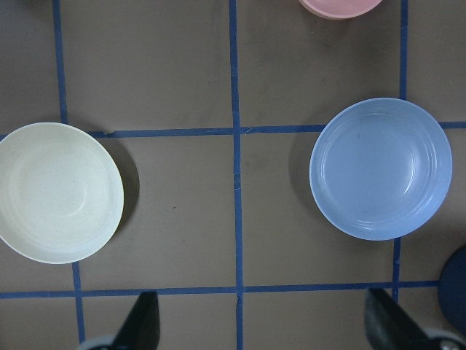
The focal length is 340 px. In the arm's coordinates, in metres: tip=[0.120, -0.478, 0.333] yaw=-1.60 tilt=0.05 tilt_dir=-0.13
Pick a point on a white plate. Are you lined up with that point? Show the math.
White plate: at (62, 186)
Where the gripper would land: (242, 200)
Offset right in the image ≈ -0.262 m
Offset up in the image ≈ 0.027 m
Image right, in the arm's axes = (cos(yaw), sin(yaw)) = (cos(-1.60), sin(-1.60)) = (-0.029, -1.000)
Image up, in the arm's axes = (-sin(yaw), cos(yaw)) = (1.000, -0.029)
Move = offset right × image right + offset up × image up = -0.262 × (-0.029, -1.000) + 0.027 × (1.000, -0.029) = (0.035, 0.261) m
Goal = tip + move = (0.120, -0.478) + (0.035, 0.261) = (0.155, -0.217) m
Length of the move = √(0.035² + 0.261²) = 0.263 m
Lined up (within 0.02 m)? 0.263 ≥ 0.02, so no
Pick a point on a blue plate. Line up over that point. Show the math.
Blue plate: at (381, 165)
Where the gripper would land: (242, 200)
Offset right in the image ≈ 0.203 m
Offset up in the image ≈ 0.047 m
Image right, in the arm's axes = (cos(yaw), sin(yaw)) = (cos(-1.60), sin(-1.60)) = (-0.029, -1.000)
Image up, in the arm's axes = (-sin(yaw), cos(yaw)) = (1.000, -0.029)
Move = offset right × image right + offset up × image up = 0.203 × (-0.029, -1.000) + 0.047 × (1.000, -0.029) = (0.041, -0.204) m
Goal = tip + move = (0.120, -0.478) + (0.041, -0.204) = (0.161, -0.682) m
Length of the move = √(0.041² + (-0.204)²) = 0.208 m
Lined up to begin with (within 0.02 m)? 0.208 ≥ 0.02, so no
